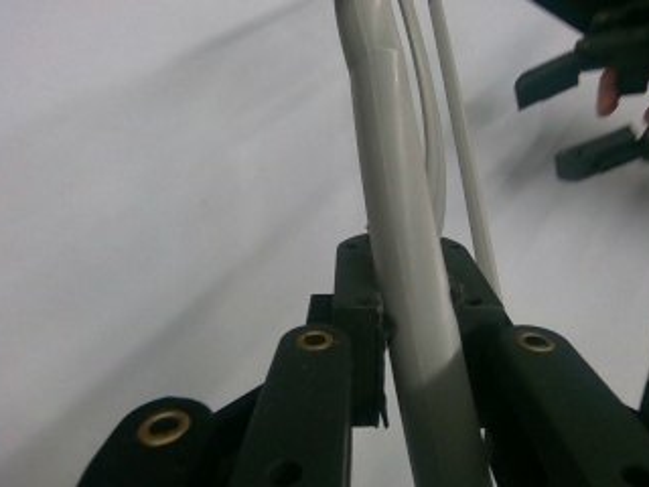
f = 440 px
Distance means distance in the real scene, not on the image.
Input: how far away is the point at (88,315) from the point at (55,163)
Use a full sentence.
Output: The vector from the point at (55,163) to the point at (88,315) has a length of 8.9 cm.
Input: How far is the point at (406,252) from where the picture was taken? Tell me briefly.
Output: The point at (406,252) sits 8.3 cm from the camera.
Input: The point at (473,114) vs the point at (499,226): is the first one nearer the camera?
Output: no
Input: what is distance of the point at (9,157) to the camera
Use a full sentence.
Output: From the lens, the point at (9,157) is about 23.9 cm away.
